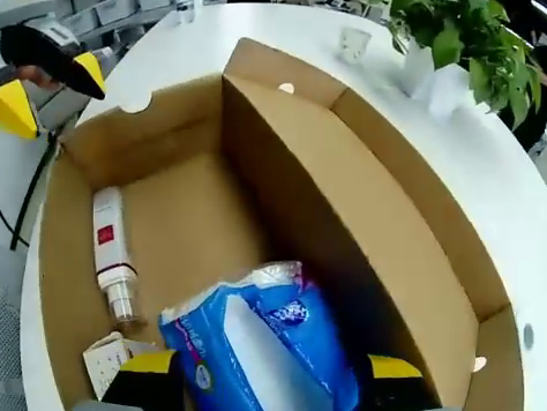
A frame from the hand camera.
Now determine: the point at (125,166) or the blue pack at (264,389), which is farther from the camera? point at (125,166)
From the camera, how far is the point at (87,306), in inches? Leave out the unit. 4.4
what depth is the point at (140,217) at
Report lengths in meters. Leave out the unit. 0.196
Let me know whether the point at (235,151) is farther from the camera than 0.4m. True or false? False
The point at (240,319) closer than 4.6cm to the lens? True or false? False
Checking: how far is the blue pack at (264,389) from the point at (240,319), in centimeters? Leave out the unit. 3.7
